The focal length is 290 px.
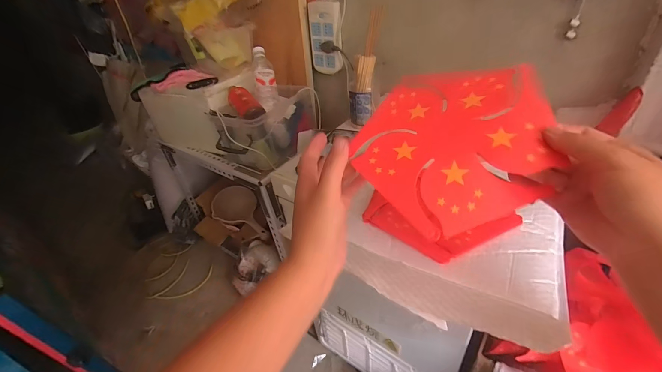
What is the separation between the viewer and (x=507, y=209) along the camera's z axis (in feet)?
0.805

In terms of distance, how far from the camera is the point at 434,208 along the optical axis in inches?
9.86

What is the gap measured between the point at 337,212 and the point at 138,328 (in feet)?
3.855

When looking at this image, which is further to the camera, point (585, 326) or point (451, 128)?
point (585, 326)

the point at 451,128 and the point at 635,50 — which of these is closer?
the point at 451,128

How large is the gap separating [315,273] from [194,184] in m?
1.250

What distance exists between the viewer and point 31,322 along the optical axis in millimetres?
570

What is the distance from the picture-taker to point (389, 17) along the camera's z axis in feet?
2.393

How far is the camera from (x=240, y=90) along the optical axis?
30.01 inches

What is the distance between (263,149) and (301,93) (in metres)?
0.200

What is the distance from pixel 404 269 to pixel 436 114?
17.4cm

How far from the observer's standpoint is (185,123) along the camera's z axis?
3.042 feet

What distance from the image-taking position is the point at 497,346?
44.7 centimetres

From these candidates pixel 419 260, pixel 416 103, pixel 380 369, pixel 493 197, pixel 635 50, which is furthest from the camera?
pixel 380 369

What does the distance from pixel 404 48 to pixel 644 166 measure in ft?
2.132

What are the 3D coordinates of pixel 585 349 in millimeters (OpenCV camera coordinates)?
(303, 194, 350)

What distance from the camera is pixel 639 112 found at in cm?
50.0

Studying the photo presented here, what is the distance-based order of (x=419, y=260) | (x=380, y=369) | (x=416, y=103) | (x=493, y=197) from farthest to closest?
(x=380, y=369)
(x=419, y=260)
(x=416, y=103)
(x=493, y=197)

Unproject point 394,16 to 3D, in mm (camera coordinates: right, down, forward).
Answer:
(155, -416, 722)

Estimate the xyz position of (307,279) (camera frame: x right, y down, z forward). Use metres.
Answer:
(-0.020, 0.079, 0.249)

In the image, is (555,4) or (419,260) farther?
(555,4)

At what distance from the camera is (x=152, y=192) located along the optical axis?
1.466 metres

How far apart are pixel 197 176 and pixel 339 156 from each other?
49.42 inches
